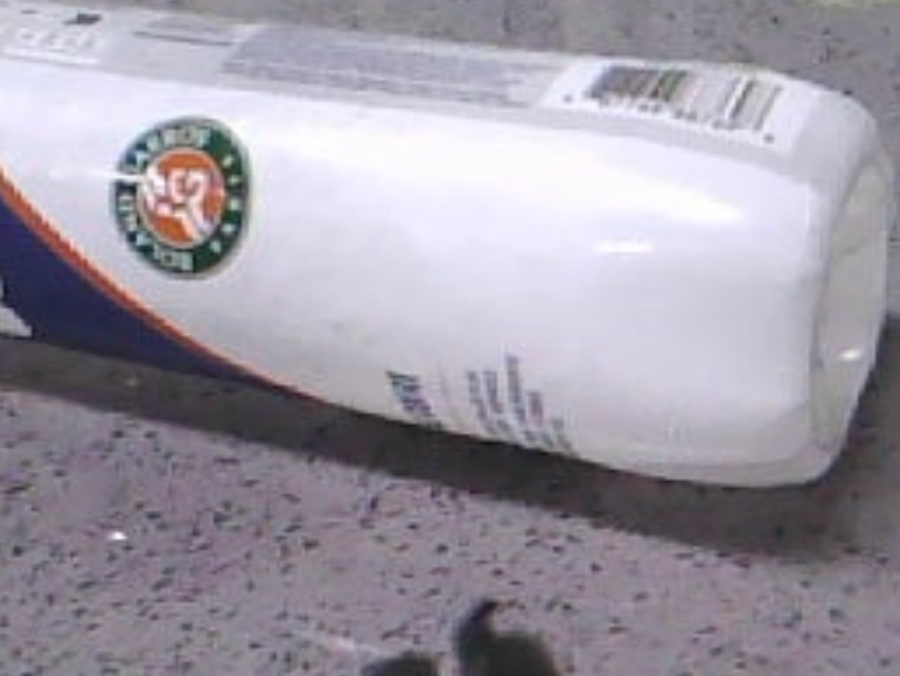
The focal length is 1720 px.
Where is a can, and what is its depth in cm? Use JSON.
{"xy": [593, 257], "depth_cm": 28.3}
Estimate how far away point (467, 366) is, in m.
0.297
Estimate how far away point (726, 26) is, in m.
0.466
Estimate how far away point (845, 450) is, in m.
0.322
